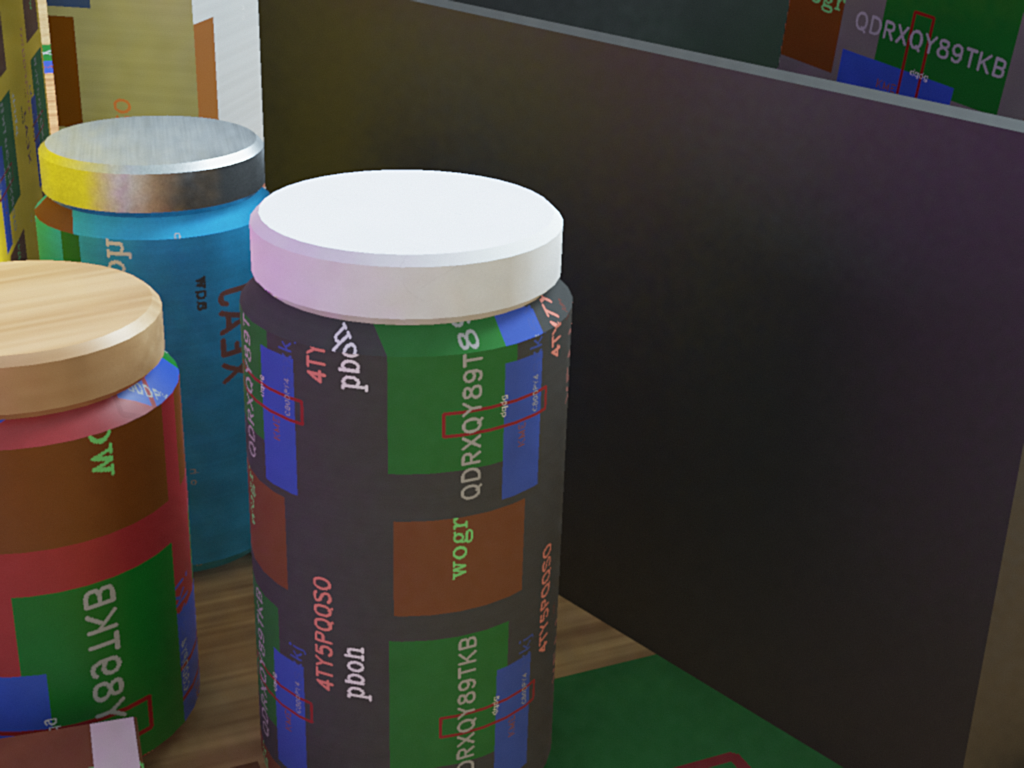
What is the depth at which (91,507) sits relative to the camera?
12.82 inches

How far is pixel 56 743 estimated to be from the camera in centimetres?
32.8

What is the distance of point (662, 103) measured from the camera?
363mm

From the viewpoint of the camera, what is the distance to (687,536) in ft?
1.297

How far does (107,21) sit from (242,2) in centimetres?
6.0

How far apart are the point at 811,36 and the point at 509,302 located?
0.970ft

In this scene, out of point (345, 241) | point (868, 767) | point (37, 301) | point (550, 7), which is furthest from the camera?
point (550, 7)

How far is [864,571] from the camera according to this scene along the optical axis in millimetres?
351

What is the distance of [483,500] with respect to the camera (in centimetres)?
30.8

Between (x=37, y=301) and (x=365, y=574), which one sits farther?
(x=37, y=301)

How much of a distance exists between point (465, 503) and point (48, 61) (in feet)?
3.277

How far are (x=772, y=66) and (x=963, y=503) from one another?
15.32 inches

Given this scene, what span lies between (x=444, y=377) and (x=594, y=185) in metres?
0.115

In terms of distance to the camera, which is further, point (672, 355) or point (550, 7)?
point (550, 7)

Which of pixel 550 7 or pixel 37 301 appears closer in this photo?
pixel 37 301

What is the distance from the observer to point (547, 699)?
0.352 m

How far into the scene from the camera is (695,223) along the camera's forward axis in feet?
1.197

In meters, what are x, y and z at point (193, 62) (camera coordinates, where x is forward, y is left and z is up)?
(0.532, 0.118, 0.119)

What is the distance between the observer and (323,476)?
0.304m

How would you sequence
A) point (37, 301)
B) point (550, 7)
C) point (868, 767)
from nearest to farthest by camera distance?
1. point (37, 301)
2. point (868, 767)
3. point (550, 7)

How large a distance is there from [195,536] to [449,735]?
14.3cm

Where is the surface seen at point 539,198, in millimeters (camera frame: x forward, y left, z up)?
(326, -6, 42)

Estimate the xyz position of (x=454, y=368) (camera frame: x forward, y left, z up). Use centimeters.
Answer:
(29.3, 1.2, 0.3)
